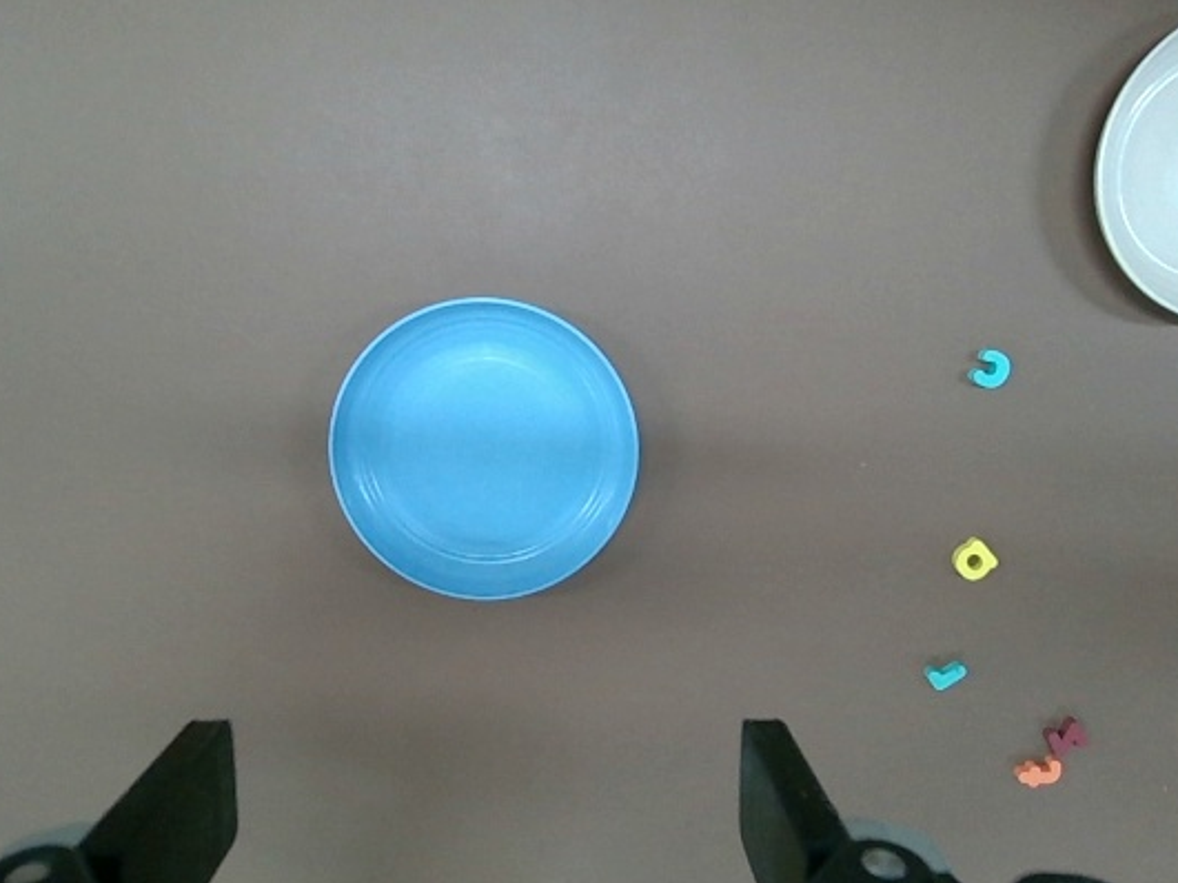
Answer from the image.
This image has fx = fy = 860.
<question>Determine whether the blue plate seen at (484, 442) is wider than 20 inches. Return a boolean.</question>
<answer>false</answer>
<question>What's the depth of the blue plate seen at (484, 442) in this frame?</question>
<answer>roughly 22.5 inches</answer>
